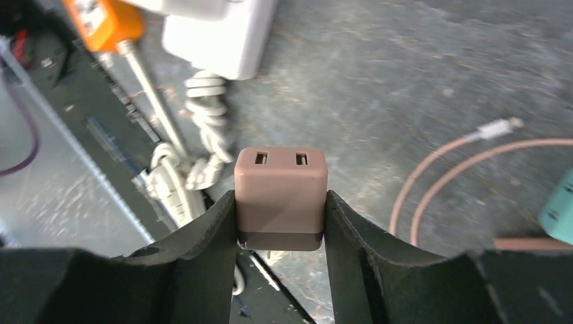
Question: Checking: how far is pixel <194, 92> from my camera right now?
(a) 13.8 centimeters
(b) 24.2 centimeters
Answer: b

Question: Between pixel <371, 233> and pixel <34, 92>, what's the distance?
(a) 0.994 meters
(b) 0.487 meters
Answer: b

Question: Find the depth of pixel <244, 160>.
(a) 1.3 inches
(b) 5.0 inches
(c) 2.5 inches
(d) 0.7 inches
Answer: b

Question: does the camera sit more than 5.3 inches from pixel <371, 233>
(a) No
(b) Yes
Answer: a

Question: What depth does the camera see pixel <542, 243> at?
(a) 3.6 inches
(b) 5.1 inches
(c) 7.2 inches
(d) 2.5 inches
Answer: c

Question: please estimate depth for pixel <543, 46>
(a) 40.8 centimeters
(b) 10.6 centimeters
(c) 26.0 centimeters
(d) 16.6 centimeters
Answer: d

